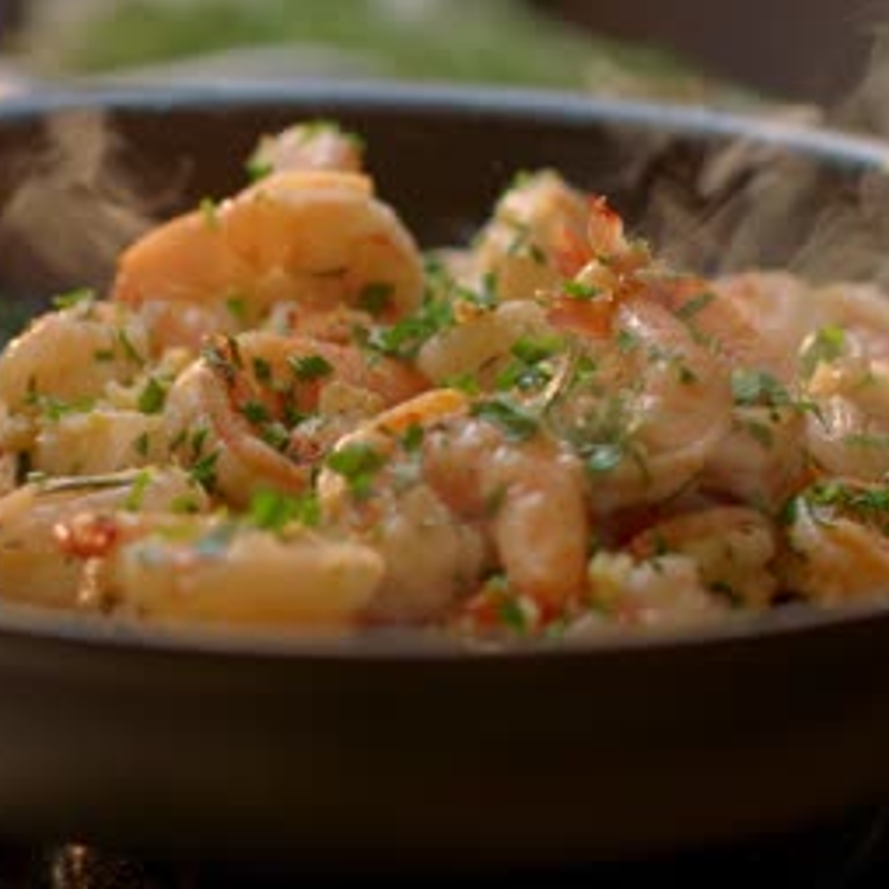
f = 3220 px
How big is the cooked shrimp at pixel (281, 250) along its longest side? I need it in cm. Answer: roughly 5.0 cm
